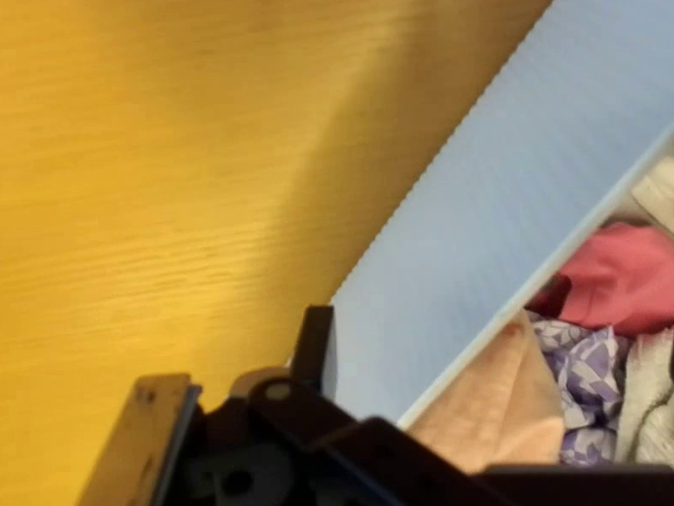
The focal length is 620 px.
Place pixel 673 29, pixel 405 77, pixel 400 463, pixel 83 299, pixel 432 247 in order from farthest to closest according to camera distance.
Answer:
pixel 83 299, pixel 405 77, pixel 432 247, pixel 673 29, pixel 400 463

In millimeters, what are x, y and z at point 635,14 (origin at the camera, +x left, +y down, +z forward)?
(-105, -84, 212)

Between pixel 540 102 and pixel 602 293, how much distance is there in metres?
0.120

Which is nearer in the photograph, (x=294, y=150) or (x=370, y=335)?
(x=370, y=335)

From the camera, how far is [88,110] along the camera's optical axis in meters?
0.329

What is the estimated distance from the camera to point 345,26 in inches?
11.98

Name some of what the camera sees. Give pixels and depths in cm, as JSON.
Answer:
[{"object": "red cloth", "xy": [627, 281], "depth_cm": 31.0}]

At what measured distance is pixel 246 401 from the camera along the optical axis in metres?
0.112

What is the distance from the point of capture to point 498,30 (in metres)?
0.302

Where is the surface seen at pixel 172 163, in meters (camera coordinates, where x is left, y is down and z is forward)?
(0.086, -0.047, 0.341)

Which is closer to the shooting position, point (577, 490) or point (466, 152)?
point (577, 490)

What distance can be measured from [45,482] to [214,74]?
12.88 inches

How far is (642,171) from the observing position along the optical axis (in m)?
0.170

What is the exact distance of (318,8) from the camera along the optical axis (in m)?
0.301

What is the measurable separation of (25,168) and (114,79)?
71 mm

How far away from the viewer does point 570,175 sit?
19.8 centimetres

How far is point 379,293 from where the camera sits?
30.8cm

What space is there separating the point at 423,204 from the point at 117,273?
184 millimetres
